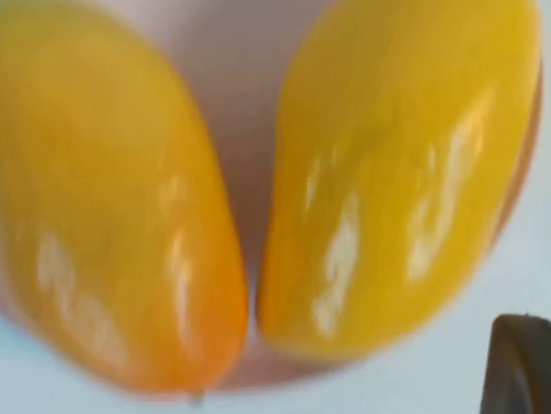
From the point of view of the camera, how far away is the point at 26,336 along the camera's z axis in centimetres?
27.3

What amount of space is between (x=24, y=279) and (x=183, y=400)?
93 mm

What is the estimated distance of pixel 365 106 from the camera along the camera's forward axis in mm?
191

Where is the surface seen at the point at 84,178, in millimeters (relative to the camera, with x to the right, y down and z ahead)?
(-48, -7, 197)

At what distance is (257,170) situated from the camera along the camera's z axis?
25.7cm

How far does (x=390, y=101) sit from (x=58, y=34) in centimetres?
8.5

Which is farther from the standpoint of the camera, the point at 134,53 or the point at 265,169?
the point at 265,169

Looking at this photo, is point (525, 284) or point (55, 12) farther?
point (525, 284)

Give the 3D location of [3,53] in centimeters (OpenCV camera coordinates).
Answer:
(-6.9, -3.9, 19.9)

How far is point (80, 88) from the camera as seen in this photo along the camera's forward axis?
0.197 m

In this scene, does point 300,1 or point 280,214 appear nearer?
point 280,214

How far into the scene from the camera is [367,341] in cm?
21.0

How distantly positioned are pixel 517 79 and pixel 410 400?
0.125 m

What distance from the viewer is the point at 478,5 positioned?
0.645 feet

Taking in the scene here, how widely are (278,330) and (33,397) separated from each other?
109mm

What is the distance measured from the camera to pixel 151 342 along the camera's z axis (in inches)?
8.14

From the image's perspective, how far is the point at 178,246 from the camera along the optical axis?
20.4 cm

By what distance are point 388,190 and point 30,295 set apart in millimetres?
96

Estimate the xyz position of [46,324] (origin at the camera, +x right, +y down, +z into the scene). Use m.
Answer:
(-0.060, 0.031, 0.206)

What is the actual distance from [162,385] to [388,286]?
6.7 centimetres

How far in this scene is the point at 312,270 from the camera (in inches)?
8.10
